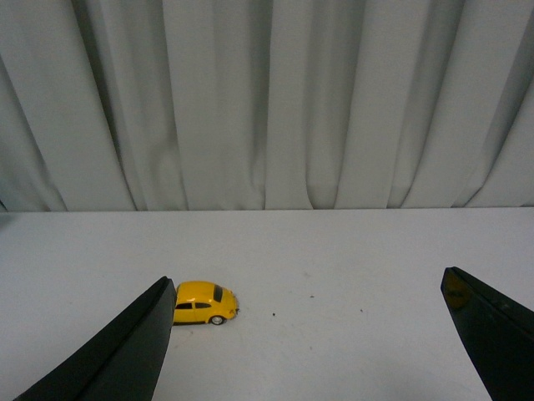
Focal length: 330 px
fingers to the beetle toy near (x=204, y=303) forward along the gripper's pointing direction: 0.181 meters
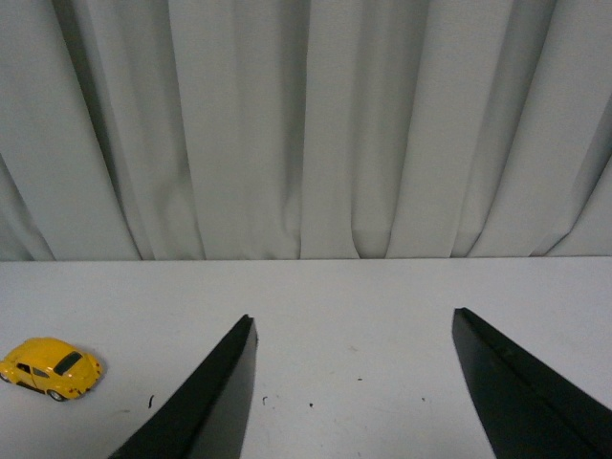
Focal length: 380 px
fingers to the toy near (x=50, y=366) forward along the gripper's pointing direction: 0.168 meters
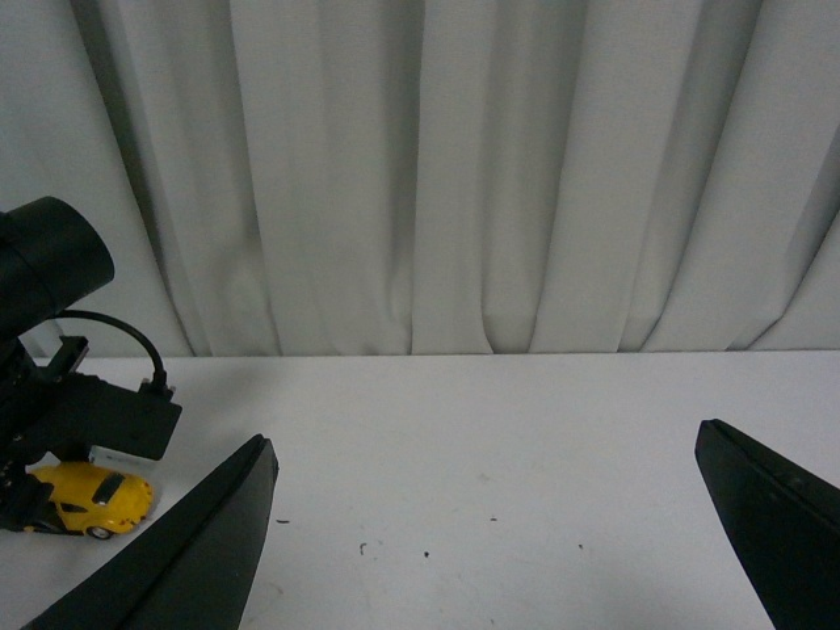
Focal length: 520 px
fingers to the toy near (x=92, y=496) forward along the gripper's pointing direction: 0.166 meters
